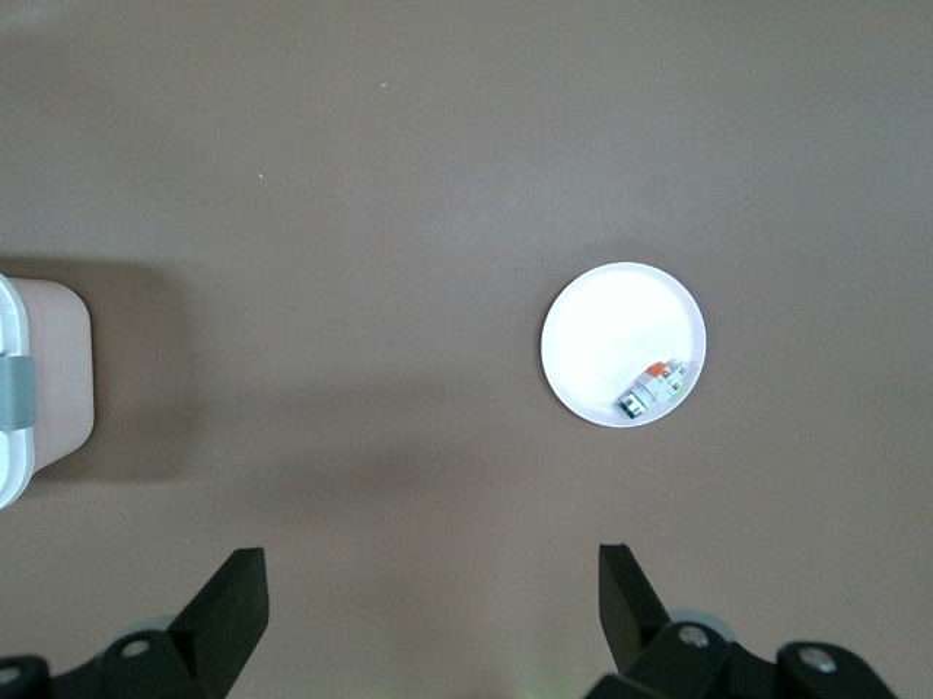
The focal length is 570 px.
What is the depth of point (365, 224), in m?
0.629
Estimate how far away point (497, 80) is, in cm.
61.2
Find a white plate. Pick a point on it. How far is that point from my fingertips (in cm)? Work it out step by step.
Where the fingertips would meet: pixel (432, 557), depth ~ 16.4 cm
White plate: pixel (623, 316), depth ~ 63.5 cm
Ahead = object depth - fingertip depth = 63.5 - 16.4 = 47.1 cm
Right of the fingertips ~ 18.3 cm
Down from the fingertips ~ -9.9 cm
Distance = sqrt(ahead**2 + right**2 + down**2) = sqrt(47.1**2 + 18.3**2 + (-9.9)**2) = 51.5 cm
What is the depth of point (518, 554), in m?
0.672
